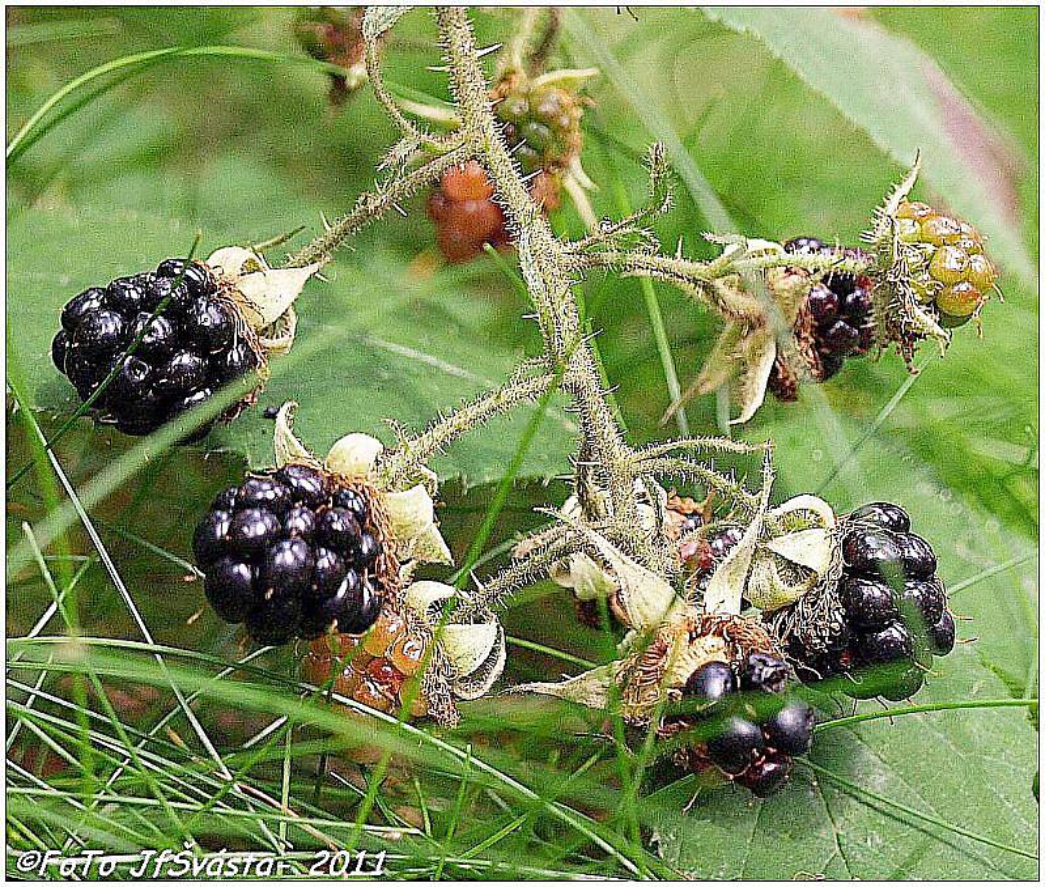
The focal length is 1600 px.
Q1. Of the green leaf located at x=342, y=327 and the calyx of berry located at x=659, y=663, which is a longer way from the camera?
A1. green leaf

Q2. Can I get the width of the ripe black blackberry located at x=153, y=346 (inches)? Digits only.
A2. 0.7

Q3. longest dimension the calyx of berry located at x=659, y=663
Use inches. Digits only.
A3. 0.9

